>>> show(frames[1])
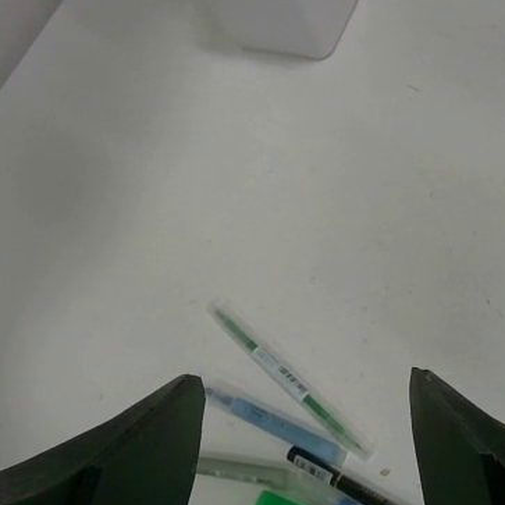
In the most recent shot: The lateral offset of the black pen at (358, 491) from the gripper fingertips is 1 inch right.
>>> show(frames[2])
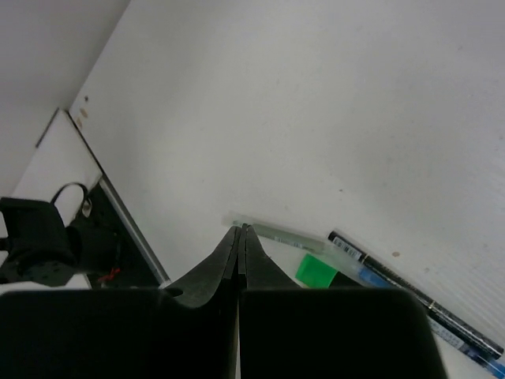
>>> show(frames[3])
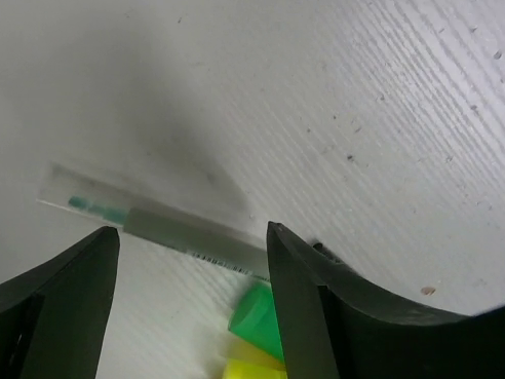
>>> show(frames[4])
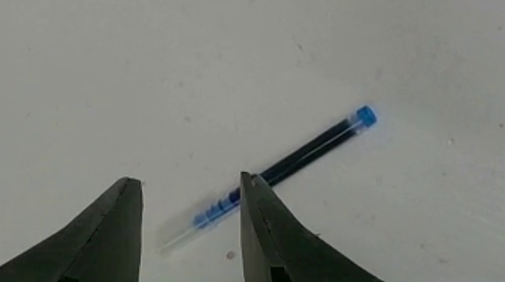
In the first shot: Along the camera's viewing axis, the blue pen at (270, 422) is 13 inches out.
